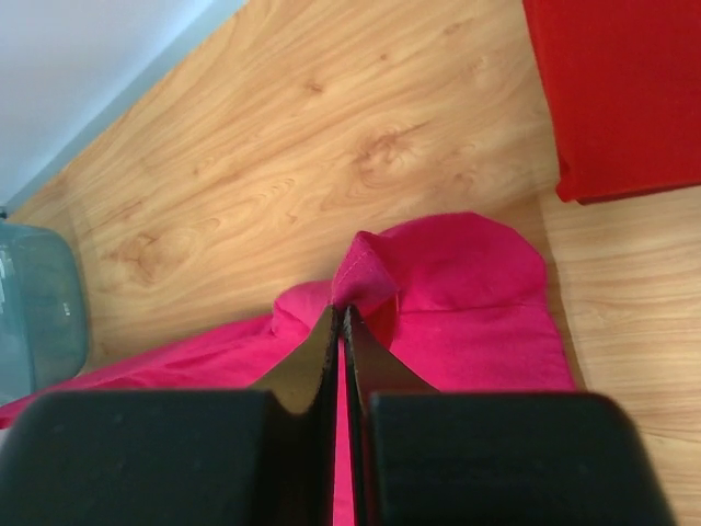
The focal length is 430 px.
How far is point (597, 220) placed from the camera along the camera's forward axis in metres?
0.203

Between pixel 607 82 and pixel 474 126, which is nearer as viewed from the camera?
pixel 607 82

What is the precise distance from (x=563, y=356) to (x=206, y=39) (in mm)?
355

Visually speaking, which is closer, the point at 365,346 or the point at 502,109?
the point at 365,346

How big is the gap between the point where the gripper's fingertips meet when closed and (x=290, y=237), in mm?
182

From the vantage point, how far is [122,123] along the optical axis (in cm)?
44.7

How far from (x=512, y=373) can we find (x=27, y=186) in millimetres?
726

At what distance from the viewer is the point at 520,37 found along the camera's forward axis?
0.699 feet

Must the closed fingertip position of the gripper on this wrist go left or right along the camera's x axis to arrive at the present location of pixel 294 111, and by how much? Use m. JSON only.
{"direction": "left", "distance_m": 0.036}

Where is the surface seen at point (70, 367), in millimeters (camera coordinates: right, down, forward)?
(-343, 133, 524)

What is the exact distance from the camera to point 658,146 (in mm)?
151

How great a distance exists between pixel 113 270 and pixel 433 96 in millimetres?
426

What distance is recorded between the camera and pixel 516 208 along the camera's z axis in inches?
8.82

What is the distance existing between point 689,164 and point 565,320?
9.5 centimetres

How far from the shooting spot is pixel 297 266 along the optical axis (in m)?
0.322

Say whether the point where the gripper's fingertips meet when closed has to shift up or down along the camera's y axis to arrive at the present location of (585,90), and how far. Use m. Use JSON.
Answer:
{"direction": "up", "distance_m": 0.086}

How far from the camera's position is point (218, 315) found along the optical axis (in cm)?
38.6

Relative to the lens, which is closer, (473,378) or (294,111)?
(473,378)

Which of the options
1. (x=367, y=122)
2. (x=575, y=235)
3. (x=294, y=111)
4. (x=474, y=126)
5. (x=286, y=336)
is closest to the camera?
(x=575, y=235)

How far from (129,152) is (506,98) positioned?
38.7cm

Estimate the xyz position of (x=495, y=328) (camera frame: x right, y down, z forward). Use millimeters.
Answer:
(84, 37, 236)

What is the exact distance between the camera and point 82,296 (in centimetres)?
54.7

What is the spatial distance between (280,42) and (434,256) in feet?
0.646

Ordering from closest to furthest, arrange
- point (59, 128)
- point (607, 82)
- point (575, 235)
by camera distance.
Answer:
point (607, 82) → point (575, 235) → point (59, 128)

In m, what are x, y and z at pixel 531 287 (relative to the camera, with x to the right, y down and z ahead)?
(0.096, 0.014, 0.218)

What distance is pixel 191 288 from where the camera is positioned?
0.407 metres

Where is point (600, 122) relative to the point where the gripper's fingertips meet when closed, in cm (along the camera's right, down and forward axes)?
(9.8, -7.3, 1.1)
